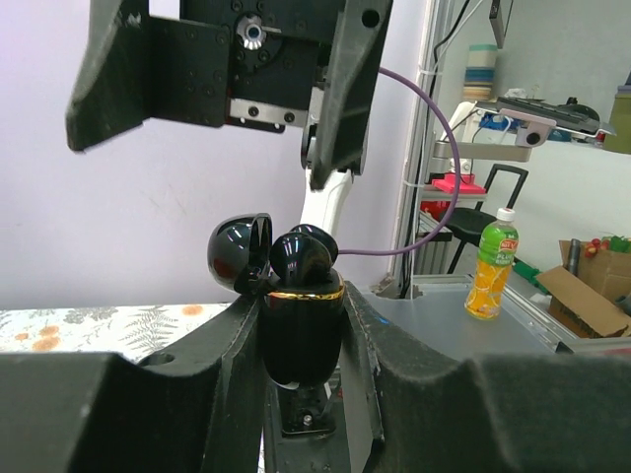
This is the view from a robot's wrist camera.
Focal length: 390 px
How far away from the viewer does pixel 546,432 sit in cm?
3.1 cm or so.
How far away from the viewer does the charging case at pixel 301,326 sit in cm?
10.5 cm or so.
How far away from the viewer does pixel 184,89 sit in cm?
20.2 cm or so.
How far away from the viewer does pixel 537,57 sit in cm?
282.6 cm or so.
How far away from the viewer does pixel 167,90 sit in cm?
20.2 cm or so.
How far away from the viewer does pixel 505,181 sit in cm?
213.7 cm or so.
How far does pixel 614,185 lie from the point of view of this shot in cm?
About 214.0 cm.
